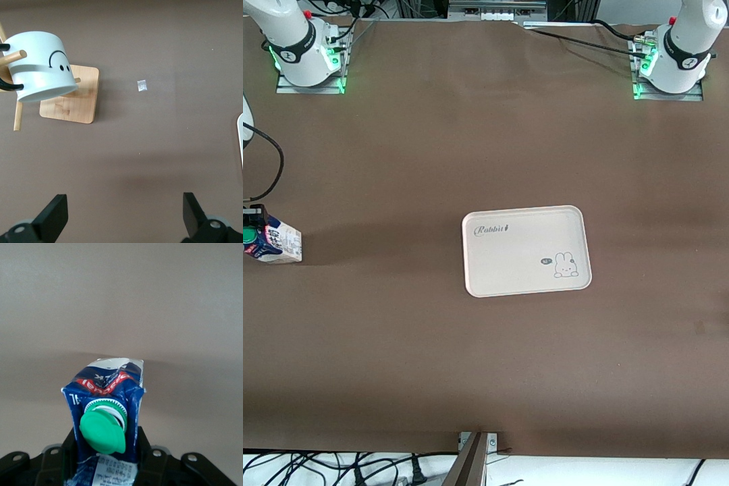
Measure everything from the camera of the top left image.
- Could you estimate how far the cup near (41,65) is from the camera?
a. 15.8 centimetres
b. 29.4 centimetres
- b
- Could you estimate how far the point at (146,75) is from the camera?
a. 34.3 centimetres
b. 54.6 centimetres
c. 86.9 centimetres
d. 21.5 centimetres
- b
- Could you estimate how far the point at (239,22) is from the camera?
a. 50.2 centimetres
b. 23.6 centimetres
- a
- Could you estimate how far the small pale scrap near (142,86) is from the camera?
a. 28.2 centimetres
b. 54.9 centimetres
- b
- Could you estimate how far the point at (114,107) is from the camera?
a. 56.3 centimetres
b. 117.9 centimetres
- a
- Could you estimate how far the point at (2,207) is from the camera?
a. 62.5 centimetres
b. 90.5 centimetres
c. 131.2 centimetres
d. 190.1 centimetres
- a
